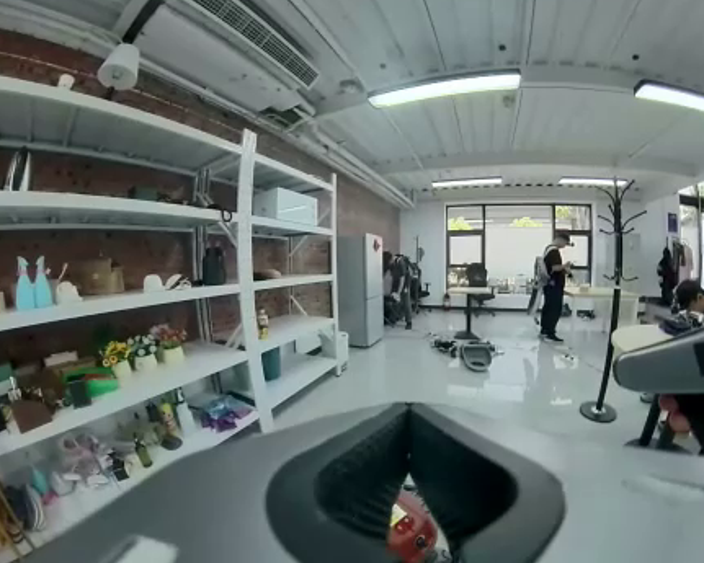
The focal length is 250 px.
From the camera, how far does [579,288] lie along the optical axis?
2.22 m

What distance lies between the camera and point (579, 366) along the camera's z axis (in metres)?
1.64

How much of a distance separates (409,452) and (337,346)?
2130mm

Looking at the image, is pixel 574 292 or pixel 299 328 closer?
pixel 299 328

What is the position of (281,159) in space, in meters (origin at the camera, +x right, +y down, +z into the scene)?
(-0.711, -1.177, 2.320)

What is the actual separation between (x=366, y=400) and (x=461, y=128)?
2.93m

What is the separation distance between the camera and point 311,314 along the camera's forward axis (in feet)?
9.06

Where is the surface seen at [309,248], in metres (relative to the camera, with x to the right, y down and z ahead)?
(-0.465, -0.354, 2.739)

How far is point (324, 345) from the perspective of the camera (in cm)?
223.8

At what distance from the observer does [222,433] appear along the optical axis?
3.830ft

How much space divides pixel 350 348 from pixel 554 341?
258.8 cm

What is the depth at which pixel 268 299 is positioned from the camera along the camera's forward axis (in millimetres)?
2251

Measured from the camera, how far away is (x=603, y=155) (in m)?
2.06

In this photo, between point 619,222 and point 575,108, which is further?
point 575,108

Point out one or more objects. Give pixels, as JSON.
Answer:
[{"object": "red vacuum cleaner", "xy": [409, 534]}]

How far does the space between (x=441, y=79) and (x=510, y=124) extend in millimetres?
1482

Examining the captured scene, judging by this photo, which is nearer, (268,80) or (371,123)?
(268,80)

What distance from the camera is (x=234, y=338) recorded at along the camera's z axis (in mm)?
1442
